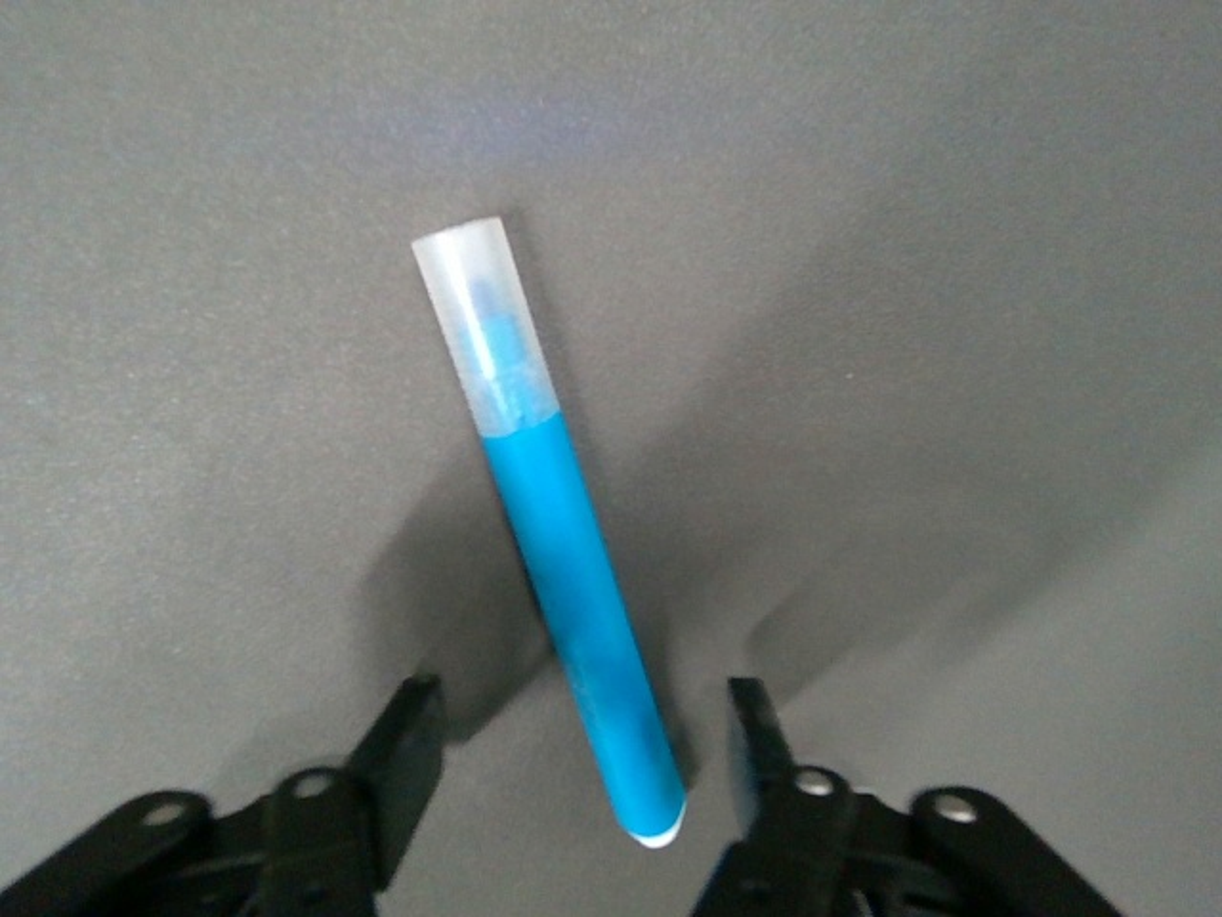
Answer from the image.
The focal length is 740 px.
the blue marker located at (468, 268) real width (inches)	0.6
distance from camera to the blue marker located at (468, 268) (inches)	4.9
